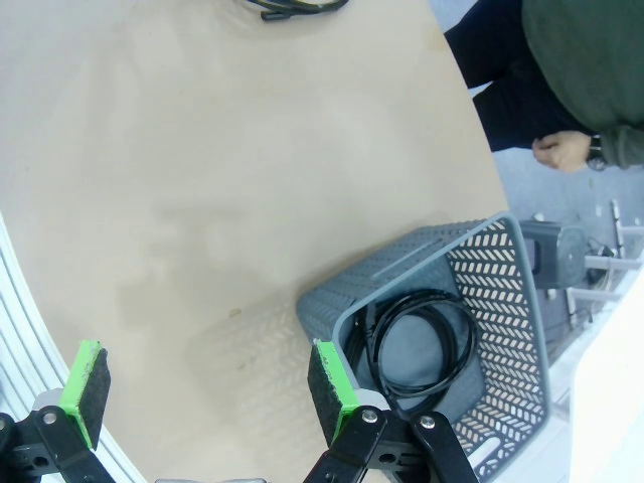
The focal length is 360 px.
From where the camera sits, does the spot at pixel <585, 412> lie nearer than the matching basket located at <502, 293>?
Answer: No
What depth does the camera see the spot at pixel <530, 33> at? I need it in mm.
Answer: 498 mm
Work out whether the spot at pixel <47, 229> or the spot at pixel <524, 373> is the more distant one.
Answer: The spot at pixel <524, 373>
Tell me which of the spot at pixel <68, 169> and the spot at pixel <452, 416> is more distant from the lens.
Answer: The spot at pixel <452, 416>
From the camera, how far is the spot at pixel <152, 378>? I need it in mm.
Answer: 323 mm
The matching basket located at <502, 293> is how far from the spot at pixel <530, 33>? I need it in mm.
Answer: 481 mm
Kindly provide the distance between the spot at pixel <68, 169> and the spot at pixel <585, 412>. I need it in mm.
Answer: 1028 mm
